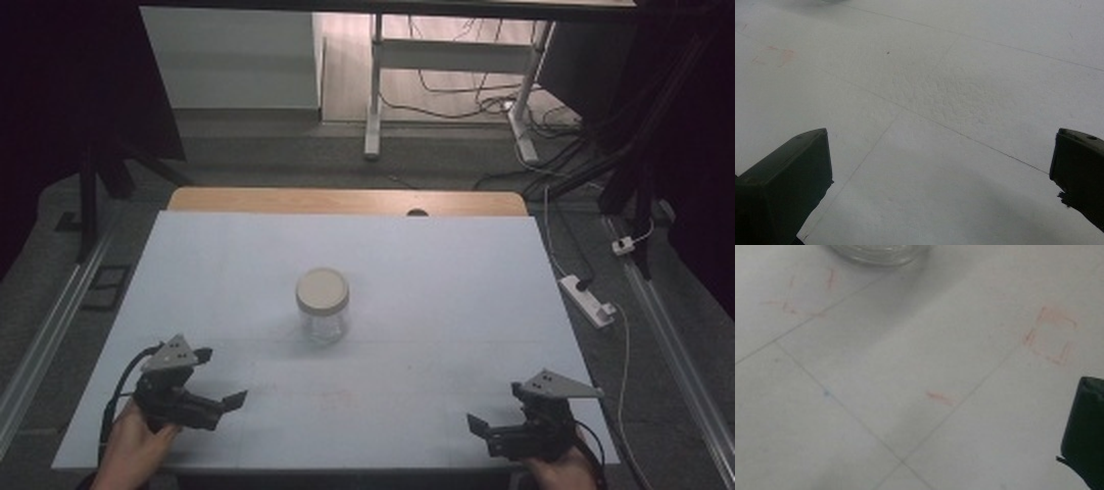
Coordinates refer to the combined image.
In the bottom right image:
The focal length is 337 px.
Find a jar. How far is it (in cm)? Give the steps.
Location: (880, 245)
Edge pixels: (833, 248), (924, 248)
Size in pixels = 924 - 833 = 91 px
Real size ≈ 6.3 cm
Depth = focal length * real size / size in pixels = 337 * 6.3 / 91 = 23.3 cm
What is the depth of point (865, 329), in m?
0.186
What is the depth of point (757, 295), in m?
0.189
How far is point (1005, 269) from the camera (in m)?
0.233
